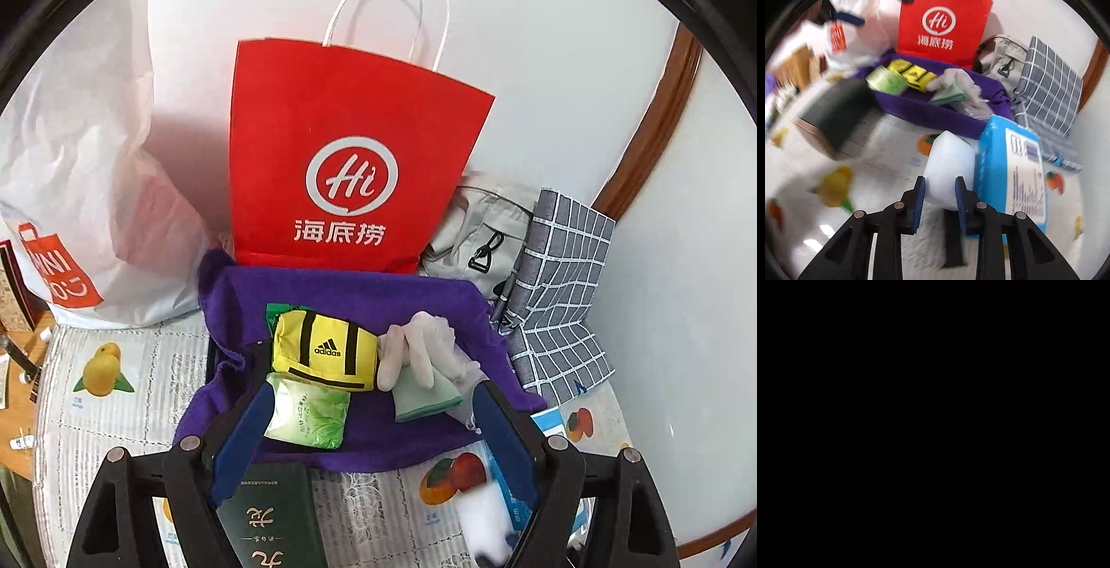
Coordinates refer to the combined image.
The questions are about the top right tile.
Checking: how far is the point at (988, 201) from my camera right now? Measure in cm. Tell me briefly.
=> Around 10.6 cm.
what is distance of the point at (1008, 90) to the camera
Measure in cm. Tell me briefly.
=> Maybe 31.1 cm.
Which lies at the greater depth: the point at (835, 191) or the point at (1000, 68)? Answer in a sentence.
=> The point at (1000, 68) is the farther one.
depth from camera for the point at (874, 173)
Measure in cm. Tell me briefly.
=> Estimated at 15.3 cm.
